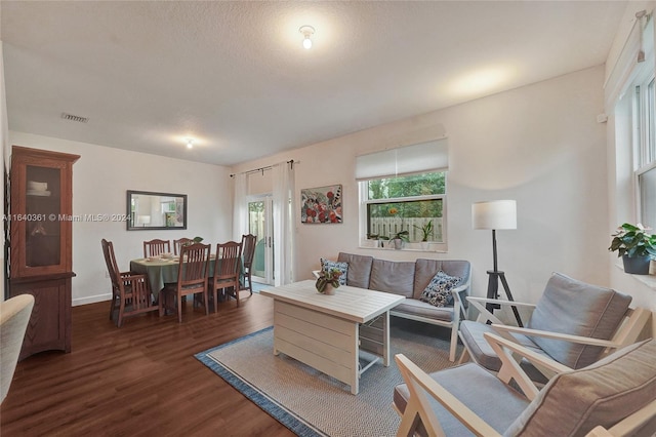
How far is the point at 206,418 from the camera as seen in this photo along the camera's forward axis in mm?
1825

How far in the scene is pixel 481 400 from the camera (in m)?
1.34

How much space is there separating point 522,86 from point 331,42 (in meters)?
2.09

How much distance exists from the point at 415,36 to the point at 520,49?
90 centimetres

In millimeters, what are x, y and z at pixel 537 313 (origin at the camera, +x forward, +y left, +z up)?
(2141, -1599, -723)

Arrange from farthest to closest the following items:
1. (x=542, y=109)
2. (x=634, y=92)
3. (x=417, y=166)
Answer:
1. (x=417, y=166)
2. (x=542, y=109)
3. (x=634, y=92)

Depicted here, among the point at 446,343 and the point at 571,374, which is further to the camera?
the point at 446,343

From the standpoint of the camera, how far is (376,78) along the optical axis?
8.61 ft

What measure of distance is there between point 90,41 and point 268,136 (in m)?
2.43

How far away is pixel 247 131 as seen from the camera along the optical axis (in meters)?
4.09

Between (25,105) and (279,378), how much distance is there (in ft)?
13.0

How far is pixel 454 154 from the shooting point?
329cm

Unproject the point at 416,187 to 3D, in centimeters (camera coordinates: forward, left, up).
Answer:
(367, -116, 41)

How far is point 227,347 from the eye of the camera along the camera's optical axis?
283cm

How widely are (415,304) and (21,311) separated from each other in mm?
2830

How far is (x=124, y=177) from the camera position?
16.1 ft

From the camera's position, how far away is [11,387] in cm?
217

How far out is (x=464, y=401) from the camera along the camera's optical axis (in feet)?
4.34

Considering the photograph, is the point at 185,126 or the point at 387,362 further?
the point at 185,126

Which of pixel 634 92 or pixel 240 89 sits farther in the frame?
pixel 240 89

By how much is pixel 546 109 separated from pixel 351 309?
269cm

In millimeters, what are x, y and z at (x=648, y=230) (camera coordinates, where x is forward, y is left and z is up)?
(1824, -2082, -77)

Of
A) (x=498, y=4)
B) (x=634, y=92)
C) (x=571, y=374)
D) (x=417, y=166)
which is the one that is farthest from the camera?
(x=417, y=166)
